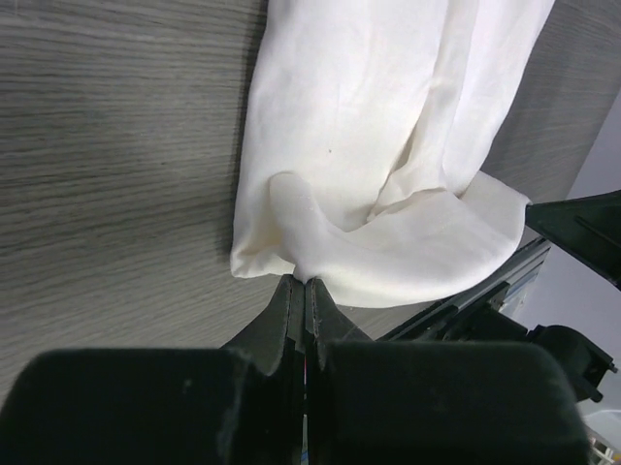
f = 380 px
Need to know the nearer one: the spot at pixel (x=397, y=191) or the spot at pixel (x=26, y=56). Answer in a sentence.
Looking at the spot at pixel (x=397, y=191) and the spot at pixel (x=26, y=56), the camera sits closer to the spot at pixel (x=26, y=56).

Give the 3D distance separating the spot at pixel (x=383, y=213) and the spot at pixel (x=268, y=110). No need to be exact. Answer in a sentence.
distance from the spot at pixel (x=383, y=213) to the spot at pixel (x=268, y=110) is roughly 0.11 metres

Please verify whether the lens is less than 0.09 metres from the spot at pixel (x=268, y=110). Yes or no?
no

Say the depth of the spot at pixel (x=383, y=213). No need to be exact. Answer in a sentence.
The depth at the spot at pixel (x=383, y=213) is 0.23 metres.

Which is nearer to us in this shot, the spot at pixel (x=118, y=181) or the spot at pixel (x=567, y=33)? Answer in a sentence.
Comparing the spot at pixel (x=118, y=181) and the spot at pixel (x=567, y=33), the smaller distance from the camera belongs to the spot at pixel (x=118, y=181).

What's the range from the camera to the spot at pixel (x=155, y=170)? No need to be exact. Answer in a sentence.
The spot at pixel (x=155, y=170) is at a depth of 0.14 metres.

